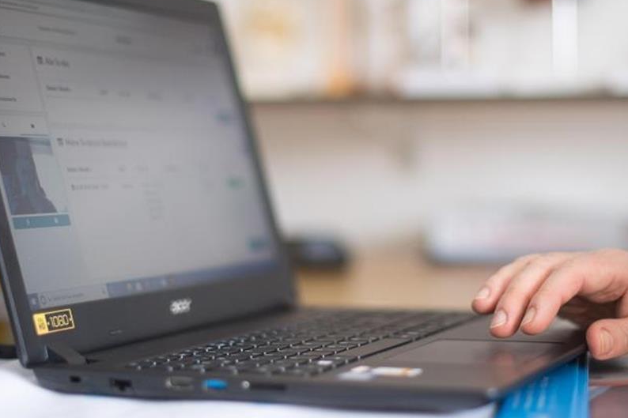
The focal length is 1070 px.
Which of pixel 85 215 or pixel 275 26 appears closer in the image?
pixel 85 215

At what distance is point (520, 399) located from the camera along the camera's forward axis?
61 cm

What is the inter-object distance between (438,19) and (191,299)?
1282 millimetres

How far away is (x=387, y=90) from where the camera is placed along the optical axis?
82.4 inches

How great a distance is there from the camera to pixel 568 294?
71cm

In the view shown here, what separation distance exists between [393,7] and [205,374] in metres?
1.59

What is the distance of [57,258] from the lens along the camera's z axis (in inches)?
30.1

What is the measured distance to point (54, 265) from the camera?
76 centimetres

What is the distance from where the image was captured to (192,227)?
96 centimetres

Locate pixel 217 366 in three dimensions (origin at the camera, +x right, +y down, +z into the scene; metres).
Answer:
(-0.06, 0.10, 0.65)

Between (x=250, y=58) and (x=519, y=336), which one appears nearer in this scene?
(x=519, y=336)

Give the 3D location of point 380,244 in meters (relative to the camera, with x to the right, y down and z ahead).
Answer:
(0.14, 0.07, 2.17)

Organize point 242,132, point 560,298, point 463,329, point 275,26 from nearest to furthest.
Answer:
point 560,298
point 463,329
point 242,132
point 275,26

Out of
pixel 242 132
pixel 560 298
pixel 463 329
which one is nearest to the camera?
pixel 560 298

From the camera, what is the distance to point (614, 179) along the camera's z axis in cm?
205

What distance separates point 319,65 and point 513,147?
423 millimetres

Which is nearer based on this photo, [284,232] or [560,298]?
[560,298]

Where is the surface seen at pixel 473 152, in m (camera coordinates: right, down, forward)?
(0.32, -0.11, 2.11)

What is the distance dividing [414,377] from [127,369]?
0.18 m

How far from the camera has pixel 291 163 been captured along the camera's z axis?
7.21ft

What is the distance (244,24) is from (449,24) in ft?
1.34

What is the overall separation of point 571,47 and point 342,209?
558 mm

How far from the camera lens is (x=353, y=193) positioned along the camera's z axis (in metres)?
2.18
